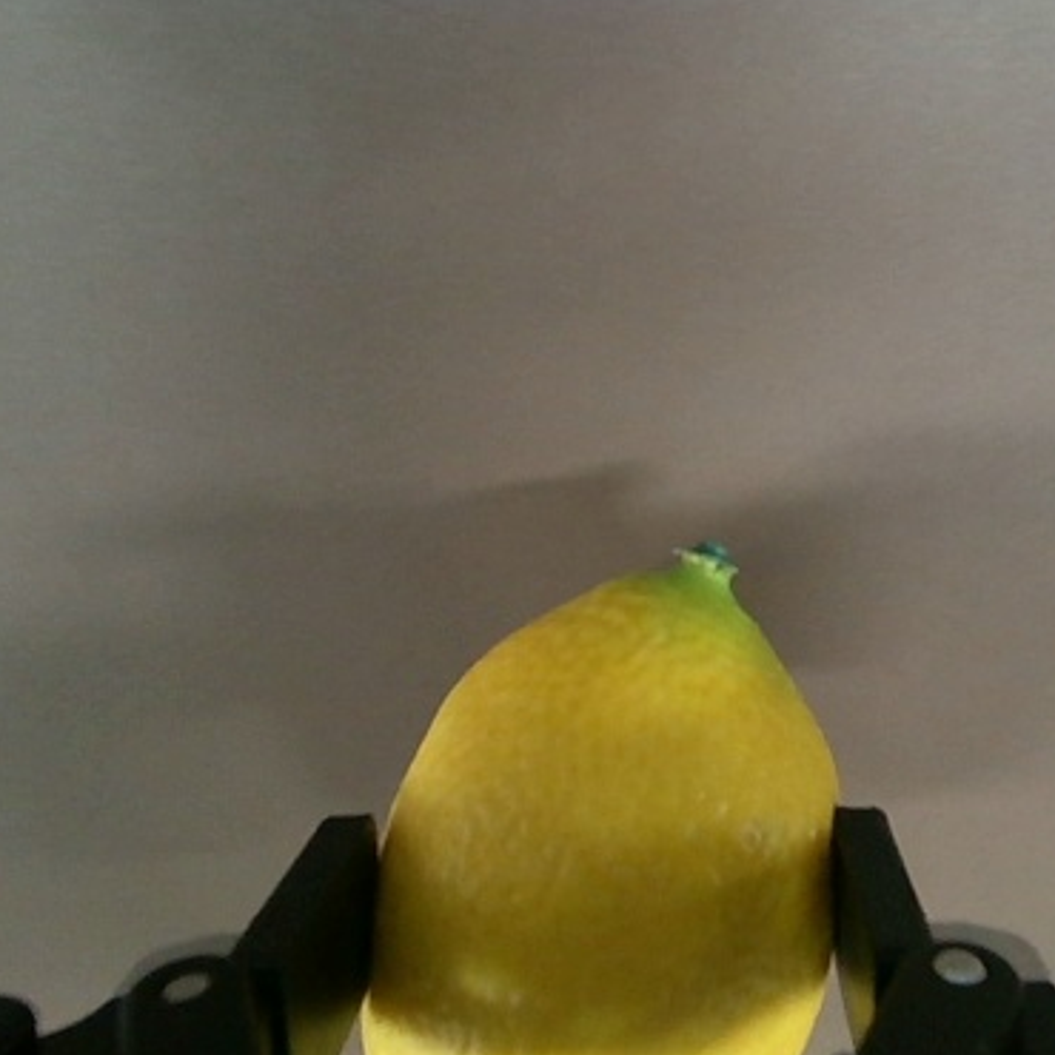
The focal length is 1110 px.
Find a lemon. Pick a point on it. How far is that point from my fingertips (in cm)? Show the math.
Where the fingertips would meet: pixel (604, 851), depth ≈ 16.4 cm
Lemon: pixel (603, 928), depth ≈ 12.5 cm
Ahead = object depth - fingertip depth = 12.5 - 16.4 = -3.9 cm
Right of the fingertips ≈ 0.2 cm
Down from the fingertips ≈ -0.5 cm
Distance = sqrt(ahead^2 + right^2 + down^2) = sqrt((-3.9)^2 + 0.2^2 + (-0.5)^2) = 3.9 cm
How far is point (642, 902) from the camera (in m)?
0.126
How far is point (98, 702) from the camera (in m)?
0.224
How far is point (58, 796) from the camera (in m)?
0.236
